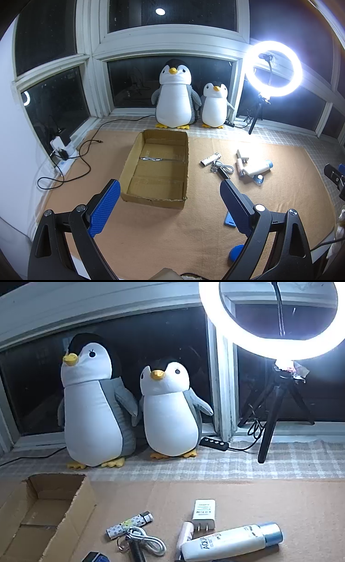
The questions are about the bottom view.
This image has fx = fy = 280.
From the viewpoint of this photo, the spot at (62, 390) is 76.4 cm away.
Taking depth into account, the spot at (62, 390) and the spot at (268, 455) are 57.2 cm apart.
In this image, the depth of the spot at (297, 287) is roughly 47.1 cm.
